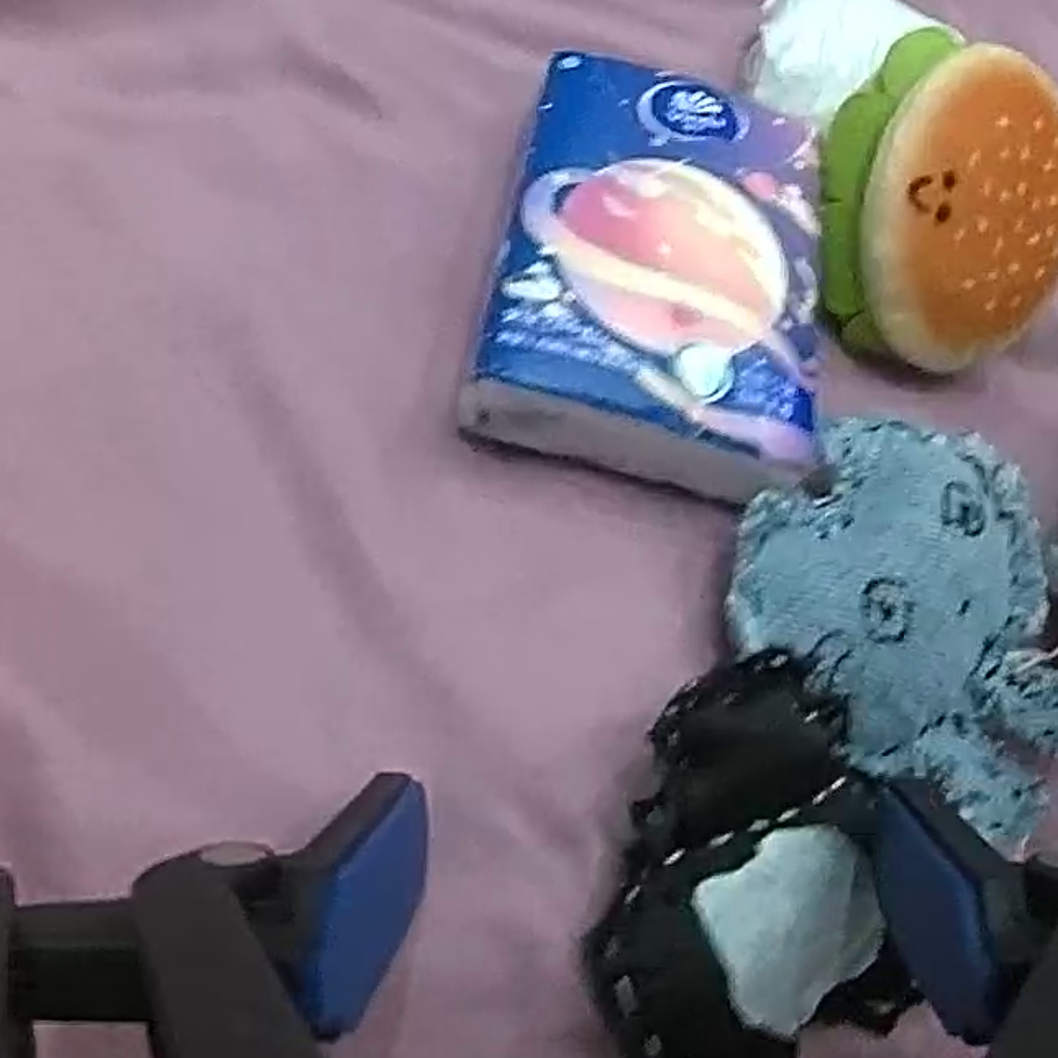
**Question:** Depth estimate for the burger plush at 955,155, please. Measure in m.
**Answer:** 0.194 m.

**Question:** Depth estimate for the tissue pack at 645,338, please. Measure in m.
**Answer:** 0.176 m.

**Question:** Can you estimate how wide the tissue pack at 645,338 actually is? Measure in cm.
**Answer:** I'd put it at 4.9 cm.

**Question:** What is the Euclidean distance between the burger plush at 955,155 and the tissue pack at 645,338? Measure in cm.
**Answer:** That's roughly 6.4 cm.

